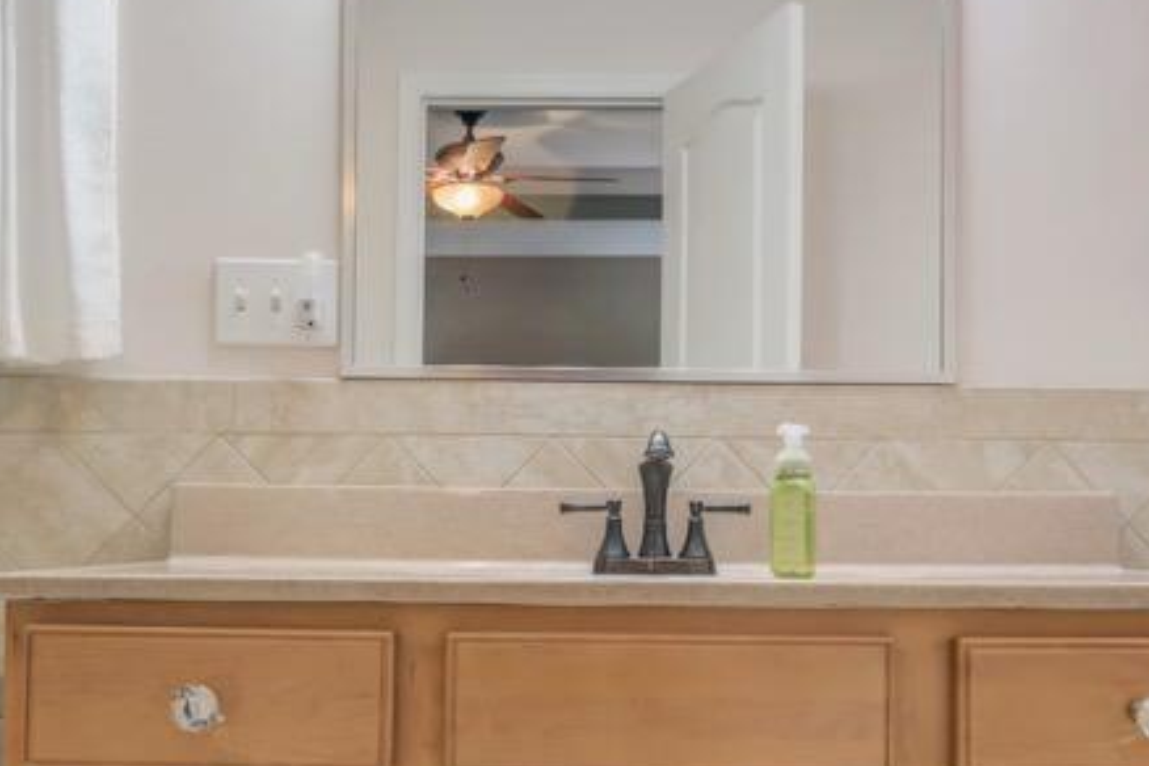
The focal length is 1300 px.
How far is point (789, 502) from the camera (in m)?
1.490
